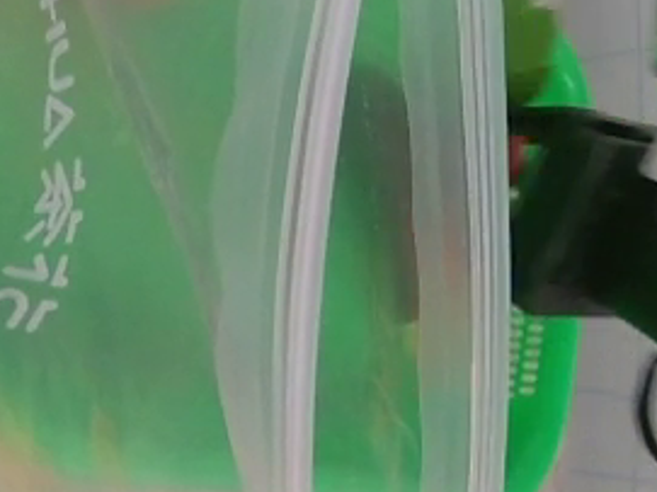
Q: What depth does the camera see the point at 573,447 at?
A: approx. 32.1 inches
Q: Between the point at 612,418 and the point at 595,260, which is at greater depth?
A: the point at 612,418
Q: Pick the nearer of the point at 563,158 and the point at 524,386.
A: the point at 563,158
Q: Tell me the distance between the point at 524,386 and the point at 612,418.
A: approx. 11.7 inches
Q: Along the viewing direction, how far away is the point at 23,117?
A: approx. 13.4 inches
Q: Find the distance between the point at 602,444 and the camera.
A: approx. 31.4 inches
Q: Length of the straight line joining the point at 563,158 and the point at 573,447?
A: approx. 21.5 inches
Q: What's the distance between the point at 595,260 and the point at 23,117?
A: approx. 8.1 inches
